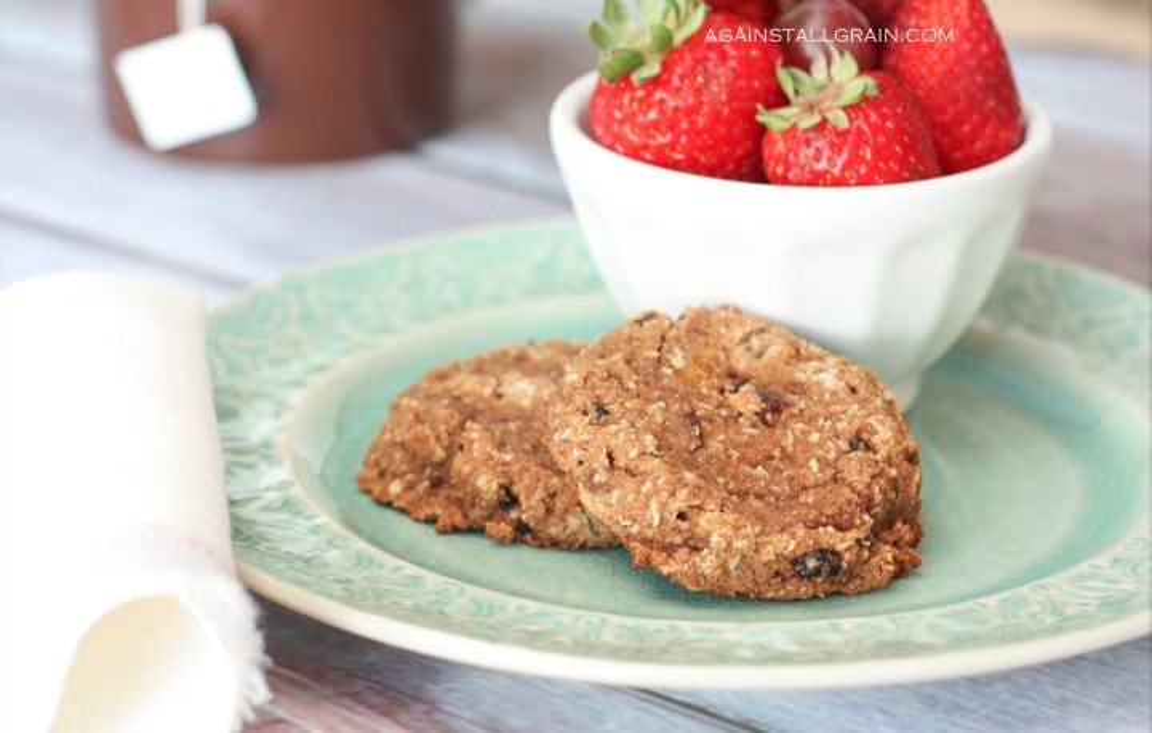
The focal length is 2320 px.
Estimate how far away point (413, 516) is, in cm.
44.4
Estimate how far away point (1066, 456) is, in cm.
48.1
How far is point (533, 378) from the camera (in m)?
0.463
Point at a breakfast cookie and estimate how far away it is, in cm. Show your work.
Location: (741, 458)
Endpoints: (565, 384), (920, 532)
Apparent size = √((920 - 565)² + (532 - 384)²) = 385 px
Real size ≈ 7.0 cm
Depth = focal length × real size / apparent size = 2320 × 7.0 / 385 = 42.2 cm
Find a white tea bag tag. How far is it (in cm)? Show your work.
Location: (186, 87)
Endpoints: (120, 85), (252, 90)
Apparent size = √((252 - 120)² + (90 - 85)²) = 132 px
Real size ≈ 3.7 cm
Depth = focal length × real size / apparent size = 2320 × 3.7 / 132 = 65.0 cm
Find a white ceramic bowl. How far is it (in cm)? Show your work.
Location: (804, 242)
Endpoints: (578, 218), (1000, 266)
Apparent size = √((1000 - 578)² + (266 - 218)²) = 425 px
Real size ≈ 8.6 cm
Depth = focal length × real size / apparent size = 2320 × 8.6 / 425 = 46.9 cm
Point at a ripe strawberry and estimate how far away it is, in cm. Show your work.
Location: (845, 128)
Endpoints: (759, 117), (932, 141)
Apparent size = √((932 - 759)² + (141 - 117)²) = 175 px
Real size ≈ 3.4 cm
Depth = focal length × real size / apparent size = 2320 × 3.4 / 175 = 45.1 cm
